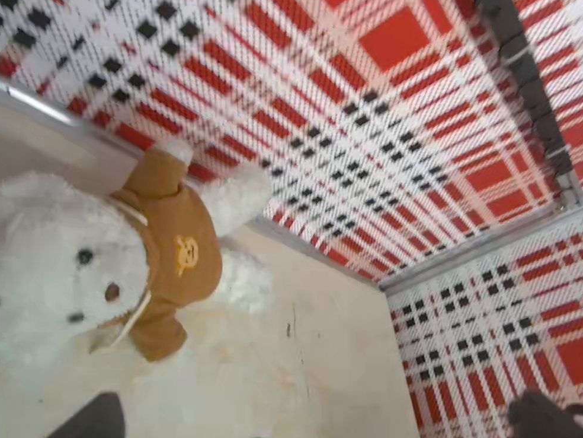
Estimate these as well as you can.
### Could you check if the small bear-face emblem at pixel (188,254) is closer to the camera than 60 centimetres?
yes

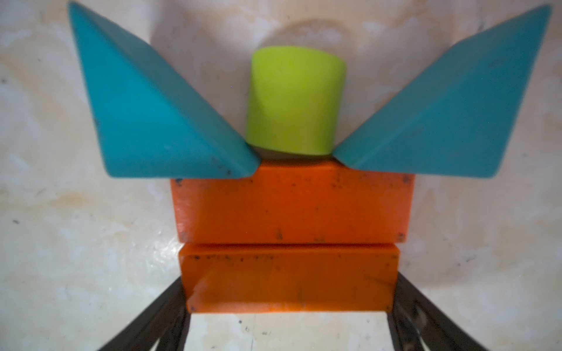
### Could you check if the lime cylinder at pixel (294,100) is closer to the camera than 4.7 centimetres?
no

